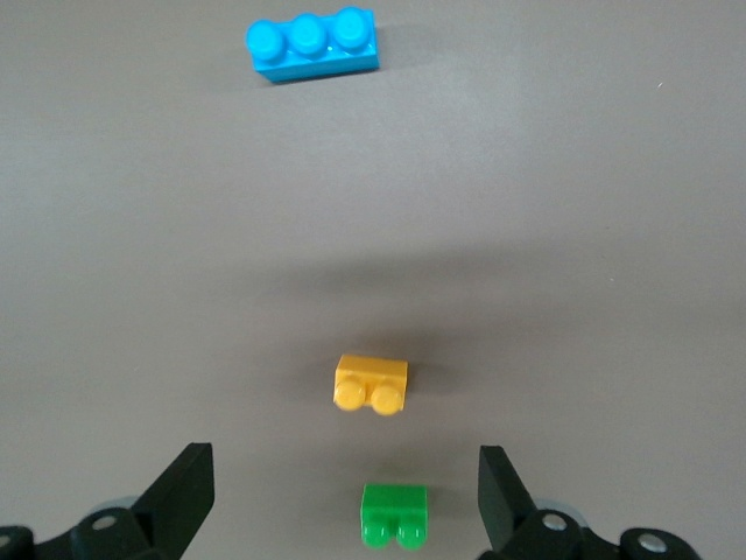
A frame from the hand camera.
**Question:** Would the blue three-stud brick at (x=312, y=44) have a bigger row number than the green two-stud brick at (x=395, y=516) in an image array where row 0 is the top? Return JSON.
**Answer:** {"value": "no"}

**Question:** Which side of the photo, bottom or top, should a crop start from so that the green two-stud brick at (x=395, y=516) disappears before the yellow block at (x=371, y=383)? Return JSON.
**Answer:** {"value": "bottom"}

